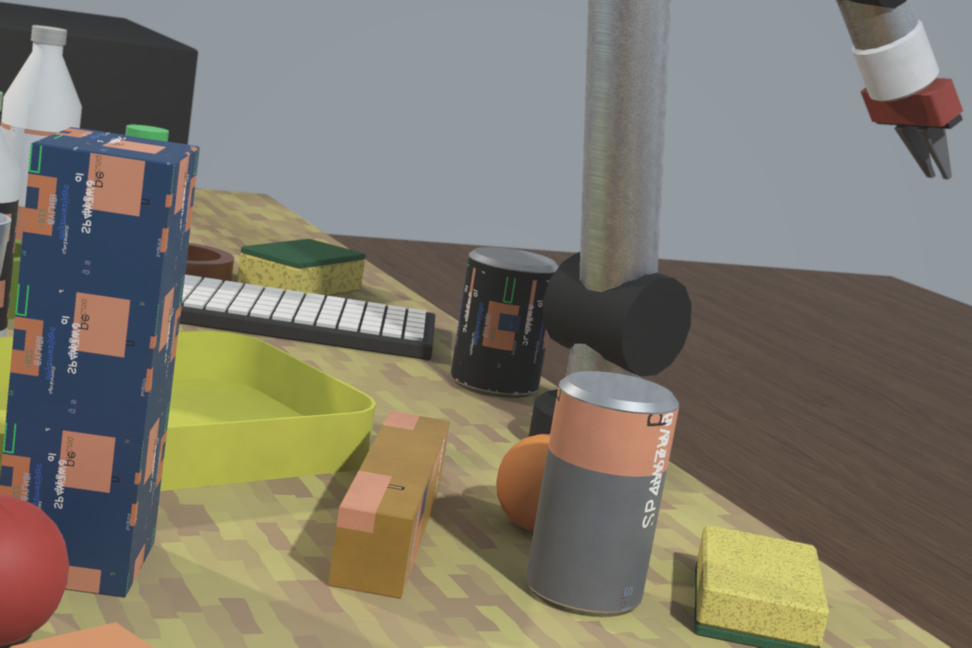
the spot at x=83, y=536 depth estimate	764 millimetres.
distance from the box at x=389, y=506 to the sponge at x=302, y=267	665 millimetres.
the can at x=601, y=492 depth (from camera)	822 millimetres.
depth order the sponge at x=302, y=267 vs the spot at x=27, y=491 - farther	The sponge at x=302, y=267.
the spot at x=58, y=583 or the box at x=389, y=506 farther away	The box at x=389, y=506.
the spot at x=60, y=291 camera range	737 millimetres.
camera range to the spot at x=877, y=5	1261 millimetres.
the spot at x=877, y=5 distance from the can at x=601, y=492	617 millimetres.
